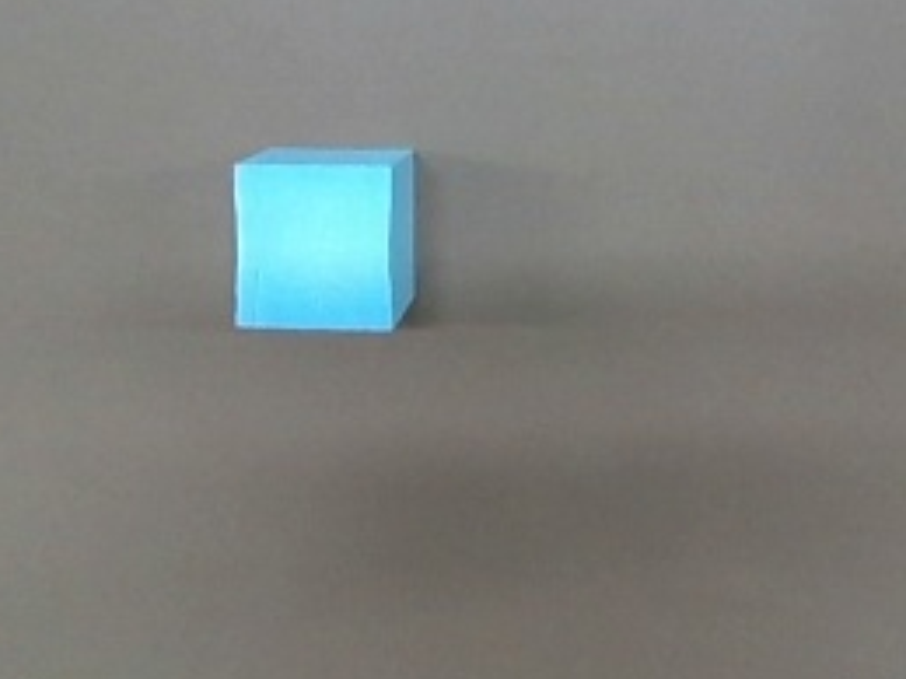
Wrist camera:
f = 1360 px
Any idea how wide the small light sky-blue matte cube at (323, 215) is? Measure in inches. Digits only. 2.5
